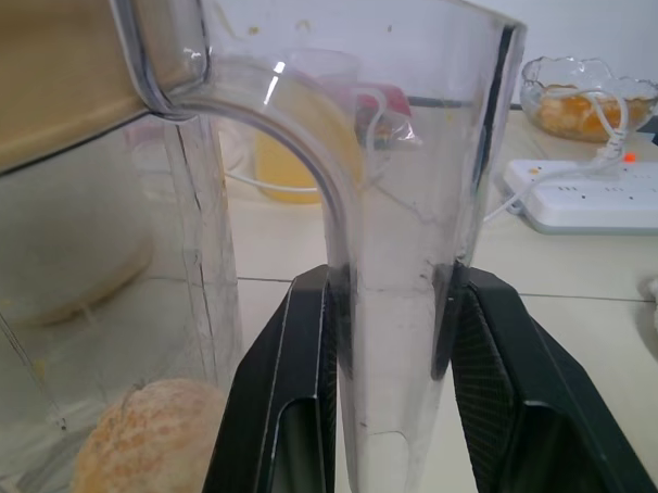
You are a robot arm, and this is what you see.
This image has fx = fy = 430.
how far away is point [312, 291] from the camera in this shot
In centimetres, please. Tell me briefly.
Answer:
The camera sees point [312, 291] at a depth of 7.6 centimeters.
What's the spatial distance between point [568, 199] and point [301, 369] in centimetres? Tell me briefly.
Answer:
A string stretched from point [568, 199] to point [301, 369] would measure 36.2 centimeters.
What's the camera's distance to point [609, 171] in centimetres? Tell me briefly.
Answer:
The camera is separated from point [609, 171] by 40.4 centimeters.
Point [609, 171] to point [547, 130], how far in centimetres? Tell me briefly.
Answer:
The actual distance between point [609, 171] and point [547, 130] is close to 14.0 centimeters.
